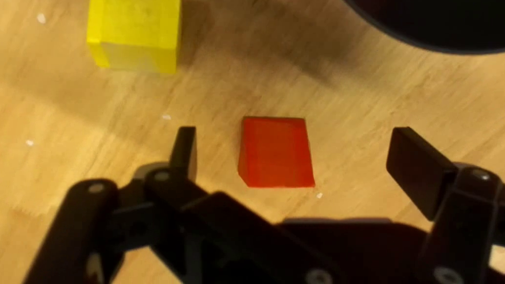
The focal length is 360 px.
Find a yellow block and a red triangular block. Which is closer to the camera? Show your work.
Yellow block: pixel (135, 25), depth ≈ 16.2 cm
Red triangular block: pixel (276, 156), depth ≈ 21.3 cm
Comparison: 16.2 < 21.3
Closer: yellow block
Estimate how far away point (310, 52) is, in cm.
21.0
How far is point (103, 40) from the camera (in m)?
0.160
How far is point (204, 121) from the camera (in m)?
0.228
